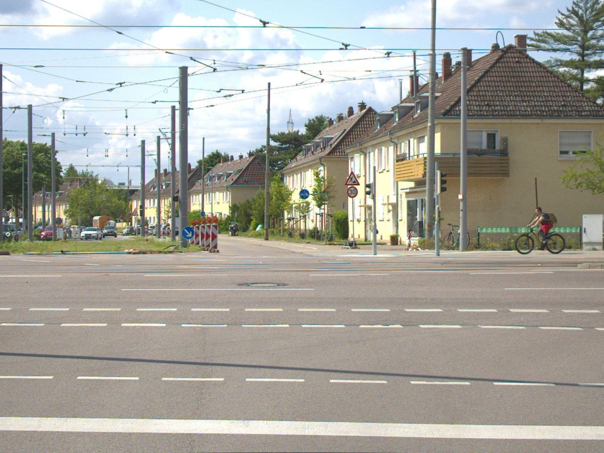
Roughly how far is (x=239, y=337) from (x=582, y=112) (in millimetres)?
52276

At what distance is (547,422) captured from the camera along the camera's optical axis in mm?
9311

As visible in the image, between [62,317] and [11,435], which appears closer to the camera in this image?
[11,435]

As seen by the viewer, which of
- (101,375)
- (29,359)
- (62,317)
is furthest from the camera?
(62,317)

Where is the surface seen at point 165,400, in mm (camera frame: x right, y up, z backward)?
(-1057, -1338, -10028)

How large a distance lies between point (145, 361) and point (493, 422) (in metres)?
3.87

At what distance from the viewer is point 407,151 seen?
74428 millimetres

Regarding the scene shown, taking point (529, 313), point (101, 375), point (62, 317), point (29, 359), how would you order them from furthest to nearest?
point (529, 313), point (62, 317), point (29, 359), point (101, 375)

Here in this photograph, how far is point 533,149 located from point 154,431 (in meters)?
56.5

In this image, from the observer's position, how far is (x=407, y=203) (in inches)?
2913

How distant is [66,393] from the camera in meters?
10.2

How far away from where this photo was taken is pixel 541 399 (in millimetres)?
10410

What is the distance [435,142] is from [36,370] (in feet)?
184

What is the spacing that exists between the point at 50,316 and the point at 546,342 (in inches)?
241

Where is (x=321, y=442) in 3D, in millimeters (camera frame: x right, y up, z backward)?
(123, -1382, -8352)

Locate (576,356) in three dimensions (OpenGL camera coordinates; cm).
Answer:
(277, -131, -1310)

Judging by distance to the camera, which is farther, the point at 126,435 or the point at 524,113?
the point at 524,113

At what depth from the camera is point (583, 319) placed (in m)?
16.4

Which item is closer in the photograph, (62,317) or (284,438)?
(284,438)

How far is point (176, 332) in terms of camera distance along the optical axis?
14.5 m

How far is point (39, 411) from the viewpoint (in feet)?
30.4

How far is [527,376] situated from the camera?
38.3 feet

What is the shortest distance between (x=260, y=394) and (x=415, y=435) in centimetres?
194
